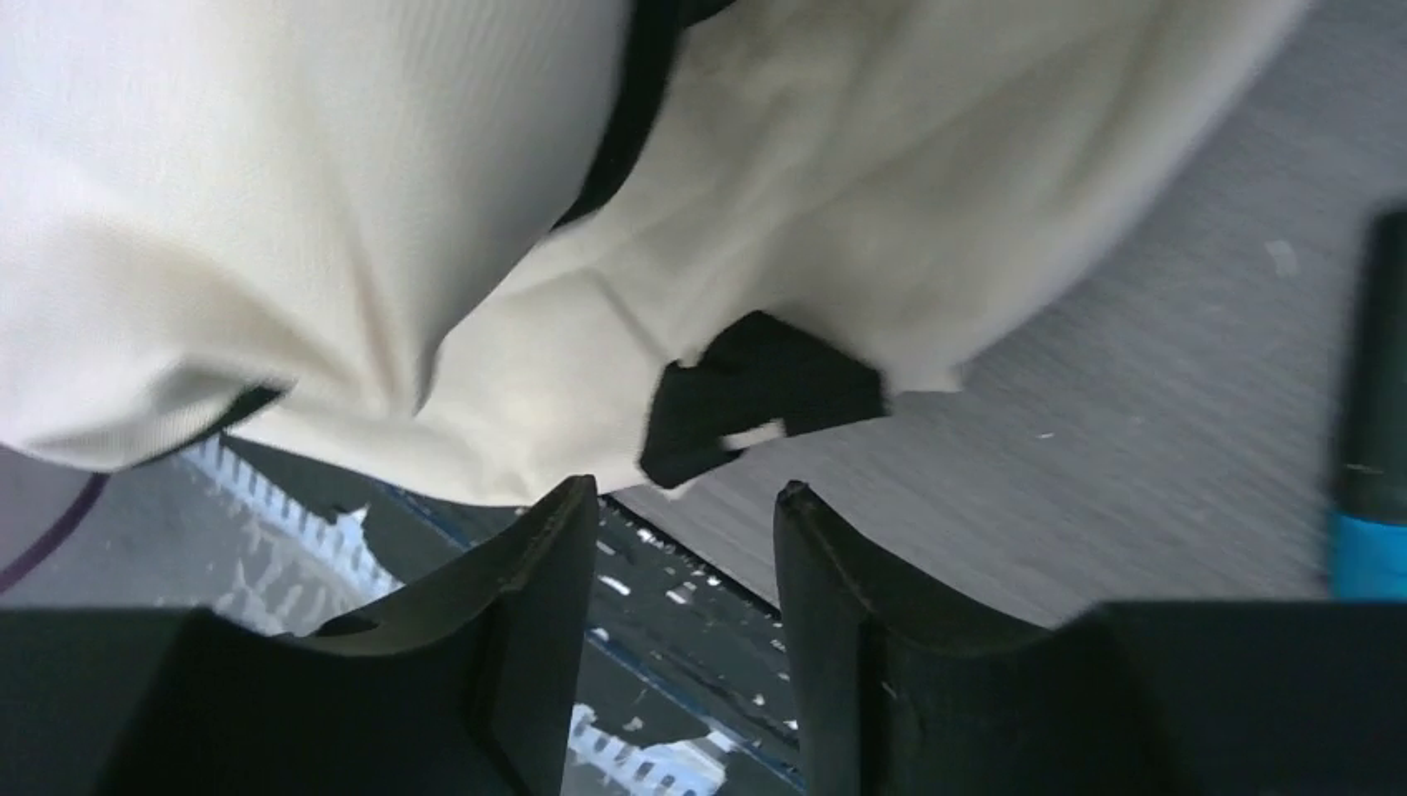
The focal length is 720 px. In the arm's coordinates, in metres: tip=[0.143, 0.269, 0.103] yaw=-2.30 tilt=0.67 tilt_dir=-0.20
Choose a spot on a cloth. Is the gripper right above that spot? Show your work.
Cloth: pixel (291, 169)
Spot straight below the gripper: (734, 438)
Gap right in the picture ~ -0.037 m
Gap up in the picture ~ 0.064 m
Picture right, in the arm's axes = (cos(yaw), sin(yaw)) = (cos(-2.30), sin(-2.30)) = (-0.666, -0.746)
Picture up, in the arm's axes = (-sin(yaw), cos(yaw)) = (0.746, -0.666)
Move = gap right * picture right + gap up * picture up = -0.037 * (-0.666, -0.746) + 0.064 * (0.746, -0.666) = (0.072, -0.015) m
Target = tip + move = (0.143, 0.269) + (0.072, -0.015) = (0.215, 0.254) m
Length of the move = sqrt(0.072**2 + (-0.015)**2) = 0.074 m
Lined up (within 0.02 m)? 0.074 >= 0.02, so no
